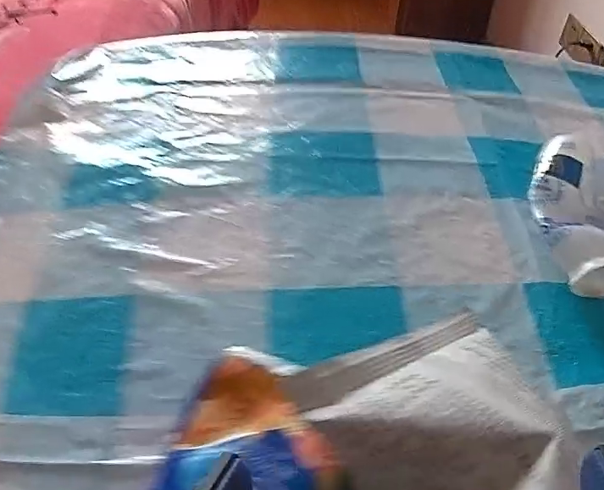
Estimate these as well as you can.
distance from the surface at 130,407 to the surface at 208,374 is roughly 3 cm
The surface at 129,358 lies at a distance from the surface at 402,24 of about 159 cm.
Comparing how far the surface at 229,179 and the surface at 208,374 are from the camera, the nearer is the surface at 208,374.
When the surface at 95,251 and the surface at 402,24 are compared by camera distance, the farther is the surface at 402,24.
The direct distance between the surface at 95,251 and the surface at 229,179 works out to 8 cm.
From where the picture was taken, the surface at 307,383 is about 15 cm away.
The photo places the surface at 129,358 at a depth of 19 cm.
